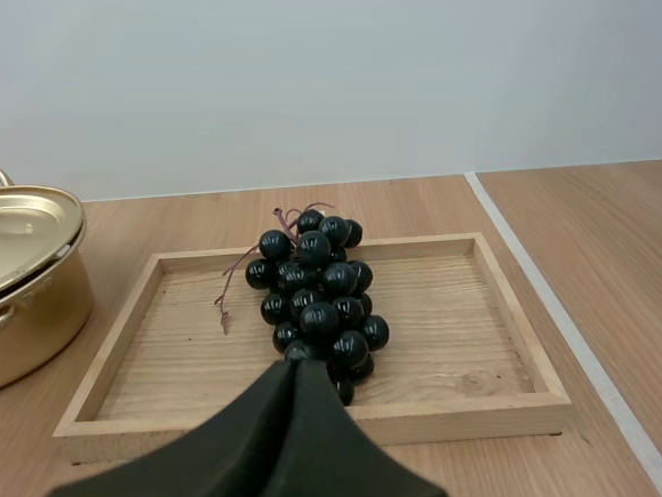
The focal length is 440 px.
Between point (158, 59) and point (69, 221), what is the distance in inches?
7.32

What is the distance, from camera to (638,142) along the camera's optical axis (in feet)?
1.524

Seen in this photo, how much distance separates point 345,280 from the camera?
0.844 ft

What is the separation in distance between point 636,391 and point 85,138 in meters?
0.508

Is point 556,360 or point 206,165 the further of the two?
point 206,165

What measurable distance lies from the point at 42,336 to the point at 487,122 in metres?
0.424

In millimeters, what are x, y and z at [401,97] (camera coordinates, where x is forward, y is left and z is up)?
(434, -70, 148)

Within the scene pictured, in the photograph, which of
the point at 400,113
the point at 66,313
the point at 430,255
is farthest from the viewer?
the point at 400,113

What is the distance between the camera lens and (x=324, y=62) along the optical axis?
41.4cm

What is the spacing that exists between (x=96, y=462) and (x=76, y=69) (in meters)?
0.347

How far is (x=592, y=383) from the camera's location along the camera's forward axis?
0.248m

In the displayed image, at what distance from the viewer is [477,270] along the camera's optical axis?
12.94 inches

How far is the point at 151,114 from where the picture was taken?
17.31 inches

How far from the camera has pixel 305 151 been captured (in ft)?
1.523

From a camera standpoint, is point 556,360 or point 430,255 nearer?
point 556,360

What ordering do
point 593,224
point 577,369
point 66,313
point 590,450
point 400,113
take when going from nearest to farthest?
point 590,450, point 577,369, point 66,313, point 593,224, point 400,113

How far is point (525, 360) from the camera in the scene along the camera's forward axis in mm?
250

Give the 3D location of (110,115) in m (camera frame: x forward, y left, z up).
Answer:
(0.440, 0.214, 0.129)

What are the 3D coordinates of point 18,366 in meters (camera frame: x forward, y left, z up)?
(0.282, 0.196, -0.074)

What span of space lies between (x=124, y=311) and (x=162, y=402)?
7.8 cm

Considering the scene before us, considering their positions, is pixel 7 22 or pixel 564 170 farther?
pixel 564 170

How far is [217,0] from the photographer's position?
0.383 meters

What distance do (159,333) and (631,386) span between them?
0.972ft
